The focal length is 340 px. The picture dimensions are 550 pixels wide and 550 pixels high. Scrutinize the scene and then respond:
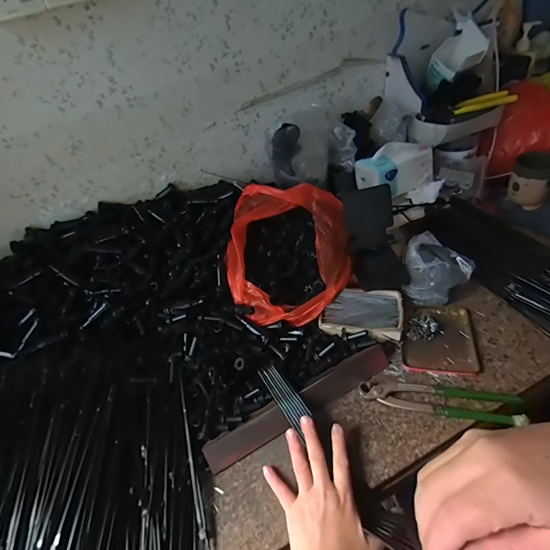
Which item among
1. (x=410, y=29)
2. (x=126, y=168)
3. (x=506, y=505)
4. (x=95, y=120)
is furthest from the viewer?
(x=410, y=29)

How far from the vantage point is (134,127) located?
669 mm

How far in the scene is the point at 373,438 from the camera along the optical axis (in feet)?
1.445

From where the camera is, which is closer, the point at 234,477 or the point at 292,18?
the point at 234,477

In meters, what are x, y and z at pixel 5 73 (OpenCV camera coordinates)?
(-0.434, -0.324, 0.551)

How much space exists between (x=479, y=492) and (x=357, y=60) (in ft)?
2.807

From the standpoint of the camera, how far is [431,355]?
1.666 ft

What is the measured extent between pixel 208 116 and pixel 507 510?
2.471 ft

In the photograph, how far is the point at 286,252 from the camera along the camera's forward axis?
2.050ft

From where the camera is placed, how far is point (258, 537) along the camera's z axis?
38.9 cm

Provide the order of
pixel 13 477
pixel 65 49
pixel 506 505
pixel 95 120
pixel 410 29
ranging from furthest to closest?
pixel 410 29 > pixel 95 120 > pixel 65 49 > pixel 13 477 > pixel 506 505

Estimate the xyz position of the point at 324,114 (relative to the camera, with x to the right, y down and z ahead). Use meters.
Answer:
(0.110, -0.354, 0.755)

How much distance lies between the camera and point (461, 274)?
22.04 inches

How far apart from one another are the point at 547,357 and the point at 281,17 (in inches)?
29.35

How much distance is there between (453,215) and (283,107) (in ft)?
1.436

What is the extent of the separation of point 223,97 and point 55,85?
300 mm

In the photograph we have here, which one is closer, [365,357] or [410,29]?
[365,357]

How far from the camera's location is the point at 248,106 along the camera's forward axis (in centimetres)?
74.2

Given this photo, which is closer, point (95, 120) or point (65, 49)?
point (65, 49)

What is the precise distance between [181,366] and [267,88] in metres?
0.596

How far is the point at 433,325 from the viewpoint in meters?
0.528

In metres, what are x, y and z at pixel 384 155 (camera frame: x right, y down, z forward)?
(0.227, -0.247, 0.705)

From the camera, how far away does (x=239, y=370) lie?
0.512 metres
